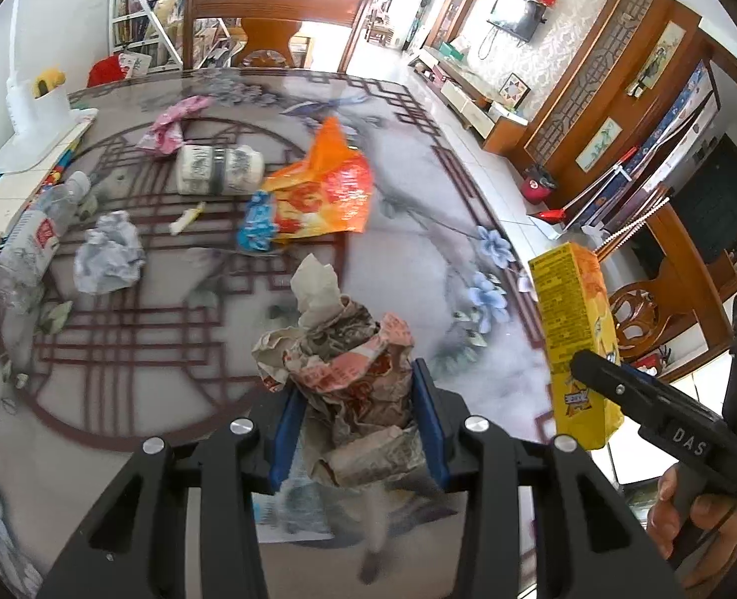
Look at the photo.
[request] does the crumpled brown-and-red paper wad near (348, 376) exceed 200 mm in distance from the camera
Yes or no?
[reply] no
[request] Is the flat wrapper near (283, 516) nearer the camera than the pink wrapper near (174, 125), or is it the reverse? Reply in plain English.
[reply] Going with the flat wrapper.
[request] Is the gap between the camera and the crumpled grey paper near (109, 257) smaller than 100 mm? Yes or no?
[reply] no
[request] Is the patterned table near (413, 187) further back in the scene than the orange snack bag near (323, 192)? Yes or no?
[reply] yes
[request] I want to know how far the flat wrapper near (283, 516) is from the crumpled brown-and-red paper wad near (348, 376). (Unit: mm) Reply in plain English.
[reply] It comes to 151 mm.
